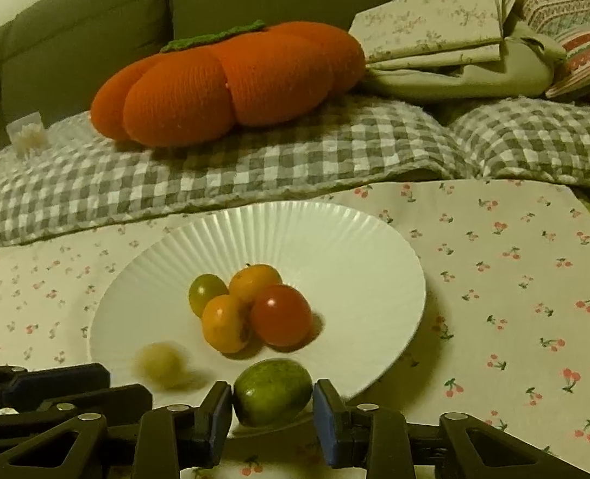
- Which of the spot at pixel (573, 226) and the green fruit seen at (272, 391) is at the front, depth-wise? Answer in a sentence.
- In this photo, of the spot at pixel (573, 226) and the green fruit seen at (272, 391), the one closer to the camera is the green fruit seen at (272, 391).
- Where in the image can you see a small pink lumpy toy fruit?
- I'd need a view that shows the small pink lumpy toy fruit, and this one doesn't.
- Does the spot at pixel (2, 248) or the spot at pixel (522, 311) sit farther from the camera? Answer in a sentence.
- Checking the spot at pixel (2, 248) against the spot at pixel (522, 311), the farther from the camera turns out to be the spot at pixel (2, 248).
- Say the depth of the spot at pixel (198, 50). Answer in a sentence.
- The estimated depth of the spot at pixel (198, 50) from the camera is 43.2 centimetres.
